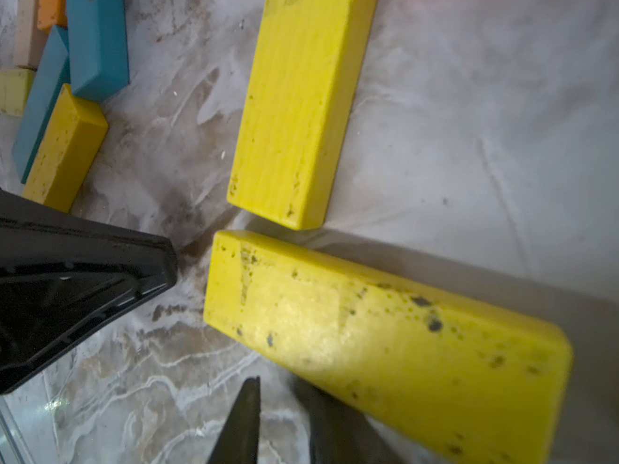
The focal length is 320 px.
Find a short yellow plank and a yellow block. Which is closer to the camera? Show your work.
Short yellow plank: at (77, 125), depth ≈ 15.8 cm
Yellow block: at (454, 368), depth ≈ 6.2 cm
Comparison: 6.2 < 15.8
Closer to the camera: yellow block
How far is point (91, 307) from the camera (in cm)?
11.8
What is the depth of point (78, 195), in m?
0.186
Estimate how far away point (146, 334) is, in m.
0.147
